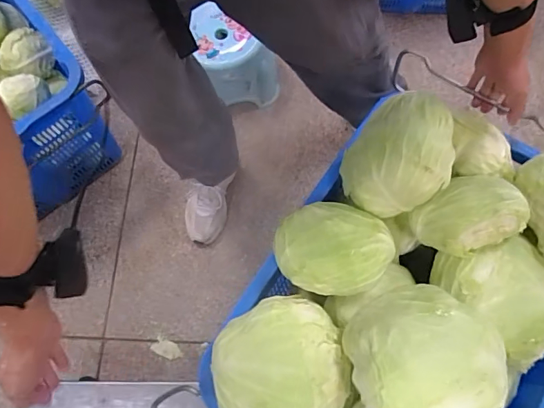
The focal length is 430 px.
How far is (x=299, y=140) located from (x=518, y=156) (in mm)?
590

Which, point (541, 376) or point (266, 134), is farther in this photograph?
point (266, 134)

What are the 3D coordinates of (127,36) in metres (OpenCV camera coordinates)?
(-0.196, -0.226, 0.583)

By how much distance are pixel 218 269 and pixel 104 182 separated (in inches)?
15.51

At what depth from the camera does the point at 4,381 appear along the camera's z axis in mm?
461

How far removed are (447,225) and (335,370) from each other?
258mm

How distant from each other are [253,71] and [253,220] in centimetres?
39.0

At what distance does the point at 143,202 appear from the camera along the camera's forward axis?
1138 mm

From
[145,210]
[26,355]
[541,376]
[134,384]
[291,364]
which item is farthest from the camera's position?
[145,210]

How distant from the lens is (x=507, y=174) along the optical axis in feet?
2.321

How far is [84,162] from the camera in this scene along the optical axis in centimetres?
106.5

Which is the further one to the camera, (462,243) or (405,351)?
(462,243)

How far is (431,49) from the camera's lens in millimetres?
1309

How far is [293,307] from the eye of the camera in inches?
24.10

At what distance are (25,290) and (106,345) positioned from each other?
0.665 m

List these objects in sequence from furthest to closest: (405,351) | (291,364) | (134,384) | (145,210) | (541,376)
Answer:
(145,210) > (134,384) > (541,376) > (291,364) > (405,351)

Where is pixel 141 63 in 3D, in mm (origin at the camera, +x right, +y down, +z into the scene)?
(-185, -200, 611)

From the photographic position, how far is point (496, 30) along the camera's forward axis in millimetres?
536

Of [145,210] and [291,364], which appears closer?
[291,364]

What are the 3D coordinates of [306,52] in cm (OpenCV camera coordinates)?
(6.0, -26.7, 76.0)

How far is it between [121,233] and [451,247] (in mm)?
809

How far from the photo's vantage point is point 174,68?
2.140 ft

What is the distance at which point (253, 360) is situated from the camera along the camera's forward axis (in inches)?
22.65
